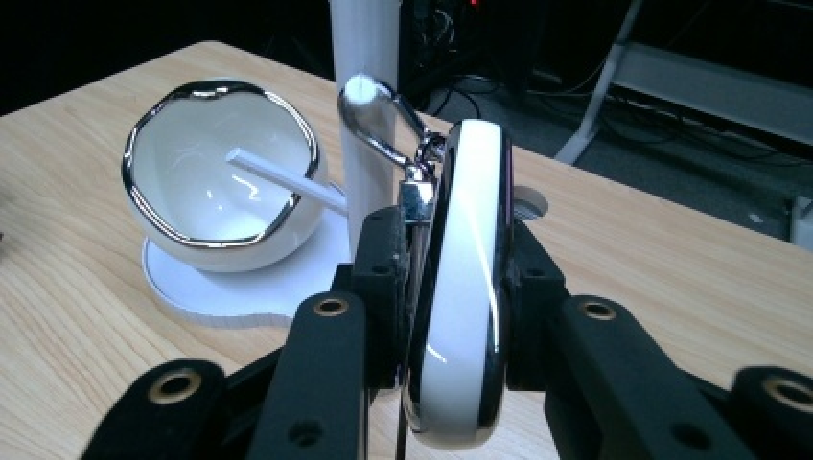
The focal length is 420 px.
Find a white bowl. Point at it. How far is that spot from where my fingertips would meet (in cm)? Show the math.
Where the fingertips would meet: pixel (438, 254), depth: about 11.2 cm
White bowl: pixel (219, 215), depth: about 32.3 cm
Ahead = object depth - fingertip depth = 32.3 - 11.2 = 21.1 cm
Right of the fingertips: about -15.4 cm
Down from the fingertips: about -1.7 cm
Total distance = sqrt(ahead^2 + right^2 + down^2) = sqrt(21.1^2 + (-15.4)^2 + (-1.7)^2) = 26.2 cm
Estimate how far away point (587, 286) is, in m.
0.325
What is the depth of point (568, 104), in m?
1.825
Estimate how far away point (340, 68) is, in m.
0.135
